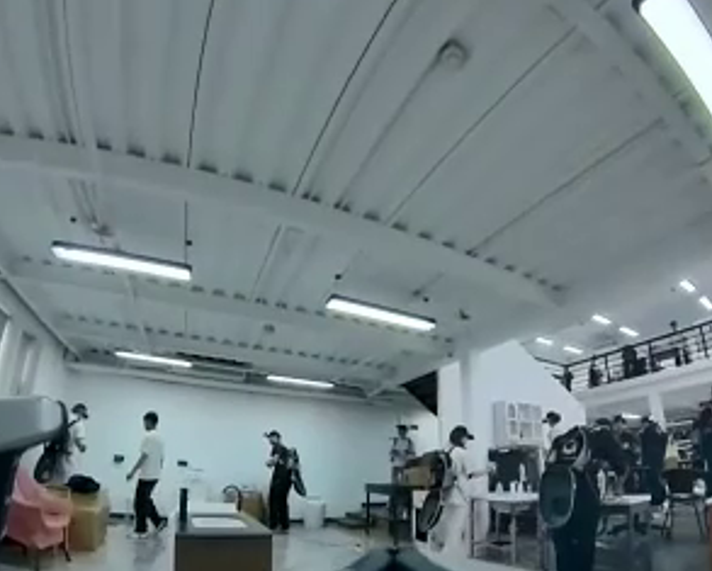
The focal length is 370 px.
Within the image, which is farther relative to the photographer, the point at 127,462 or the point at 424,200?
the point at 127,462

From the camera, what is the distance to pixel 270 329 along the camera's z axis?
4.903m

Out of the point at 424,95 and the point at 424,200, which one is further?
the point at 424,200

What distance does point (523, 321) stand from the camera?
3818 millimetres

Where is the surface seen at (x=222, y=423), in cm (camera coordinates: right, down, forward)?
(-220.5, 215.1, 544.8)

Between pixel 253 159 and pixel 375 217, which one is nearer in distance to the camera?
pixel 253 159

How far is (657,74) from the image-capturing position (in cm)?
140.6

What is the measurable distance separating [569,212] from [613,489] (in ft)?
7.920

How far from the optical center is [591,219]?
2.535 m

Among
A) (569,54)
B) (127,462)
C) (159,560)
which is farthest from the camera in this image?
(127,462)

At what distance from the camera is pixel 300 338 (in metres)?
5.205

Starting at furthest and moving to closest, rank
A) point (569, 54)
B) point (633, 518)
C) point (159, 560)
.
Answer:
point (159, 560) → point (633, 518) → point (569, 54)

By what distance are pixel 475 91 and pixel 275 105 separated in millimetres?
1054

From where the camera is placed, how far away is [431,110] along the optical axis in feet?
6.414

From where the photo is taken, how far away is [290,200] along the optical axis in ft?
8.493

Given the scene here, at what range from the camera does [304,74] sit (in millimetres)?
1822

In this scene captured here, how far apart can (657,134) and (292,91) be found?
2.095m

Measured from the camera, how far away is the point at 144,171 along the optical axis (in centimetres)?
224.3

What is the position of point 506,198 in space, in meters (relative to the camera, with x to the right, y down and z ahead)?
(1.046, -0.649, 2.483)

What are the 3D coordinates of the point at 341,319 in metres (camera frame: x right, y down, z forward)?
(-0.185, 0.417, 4.549)

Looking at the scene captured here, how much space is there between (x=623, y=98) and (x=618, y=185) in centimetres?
74.2

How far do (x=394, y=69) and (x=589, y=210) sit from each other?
5.749 feet

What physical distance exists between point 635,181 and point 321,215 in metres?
2.199
